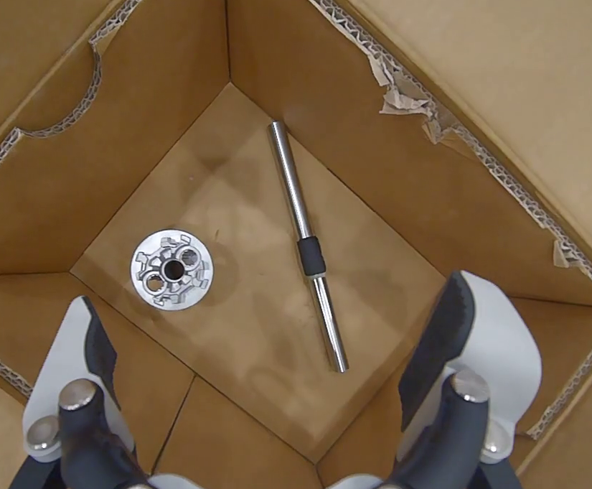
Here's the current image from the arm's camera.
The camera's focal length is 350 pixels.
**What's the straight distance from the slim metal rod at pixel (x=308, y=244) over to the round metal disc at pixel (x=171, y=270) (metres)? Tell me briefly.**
Straight line: 0.114m.

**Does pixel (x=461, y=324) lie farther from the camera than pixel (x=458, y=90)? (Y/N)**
N

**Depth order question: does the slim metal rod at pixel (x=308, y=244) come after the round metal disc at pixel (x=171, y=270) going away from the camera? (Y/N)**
Y

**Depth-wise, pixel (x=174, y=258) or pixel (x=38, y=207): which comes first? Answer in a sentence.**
Pixel (x=38, y=207) is nearer.

